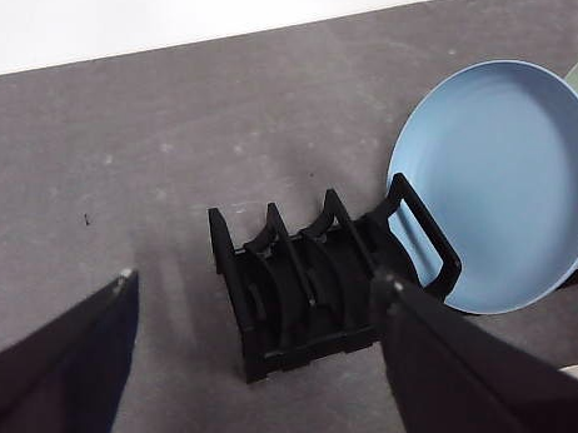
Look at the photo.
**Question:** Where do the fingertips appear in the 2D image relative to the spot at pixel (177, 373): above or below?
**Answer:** above

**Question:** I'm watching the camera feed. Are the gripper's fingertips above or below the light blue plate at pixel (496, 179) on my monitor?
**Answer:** below

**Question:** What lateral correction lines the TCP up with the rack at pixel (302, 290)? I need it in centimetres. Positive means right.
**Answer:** 3.5

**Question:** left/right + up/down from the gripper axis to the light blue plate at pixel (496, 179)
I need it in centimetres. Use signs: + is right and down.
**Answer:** (19.9, 9.8)

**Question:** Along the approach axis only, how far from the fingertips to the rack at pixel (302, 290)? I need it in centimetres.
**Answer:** 25.7

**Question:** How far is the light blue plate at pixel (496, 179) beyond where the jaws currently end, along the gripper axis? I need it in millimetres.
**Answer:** 326

